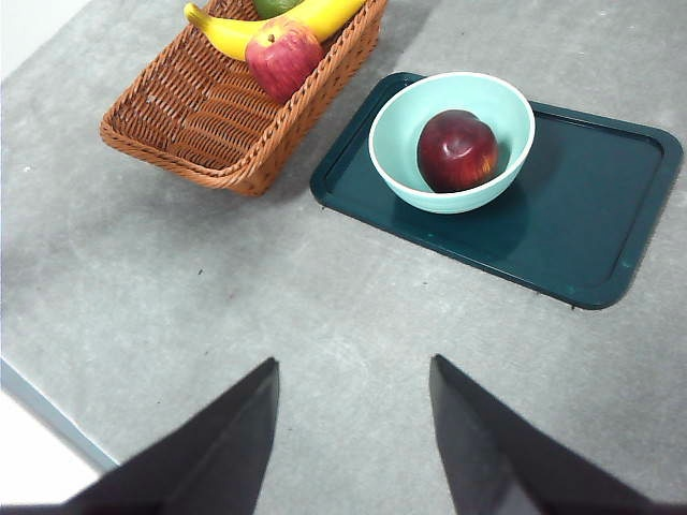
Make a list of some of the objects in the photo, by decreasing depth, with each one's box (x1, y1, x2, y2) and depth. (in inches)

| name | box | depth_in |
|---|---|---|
| brown wicker basket | [100, 0, 386, 195] | 20.4 |
| red apple | [245, 15, 324, 103] | 17.1 |
| light turquoise bowl | [368, 72, 535, 214] | 15.7 |
| dark green tray | [310, 73, 683, 309] | 14.2 |
| dark red apple | [416, 109, 498, 193] | 13.9 |

